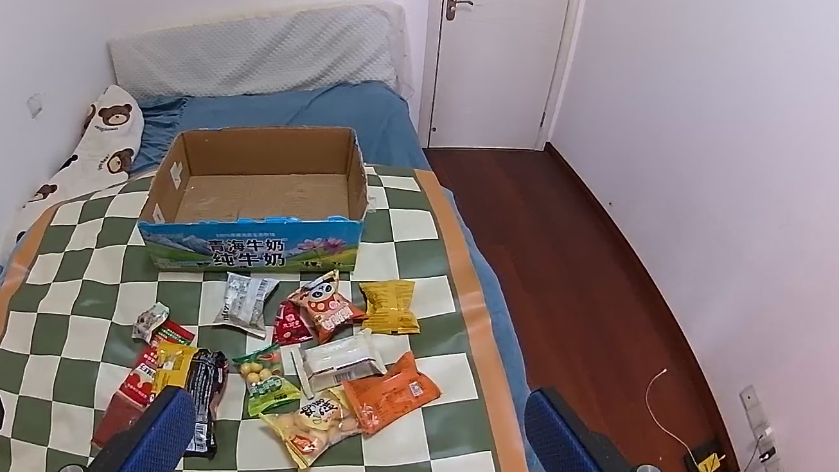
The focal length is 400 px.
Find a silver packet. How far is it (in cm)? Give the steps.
Location: (247, 305)
Opposite edges: (237, 328), (251, 276)
Span in the image = √((251 − 237)² + (328 − 276)²) = 54 px
Actual span ≈ 8.1 cm
Distance from the camera = focal length × actual span ÷ span in the image = 400 × 8.1 ÷ 54 = 60.0 cm
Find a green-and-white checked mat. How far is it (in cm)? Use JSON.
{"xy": [60, 282], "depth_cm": 57.8}
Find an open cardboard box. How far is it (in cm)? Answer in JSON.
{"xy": [253, 250], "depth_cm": 58.2}
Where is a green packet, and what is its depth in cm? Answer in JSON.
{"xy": [266, 379], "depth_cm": 52.2}
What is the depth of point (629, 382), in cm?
128.6
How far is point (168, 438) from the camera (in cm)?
9.9
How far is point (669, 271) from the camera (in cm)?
143.4
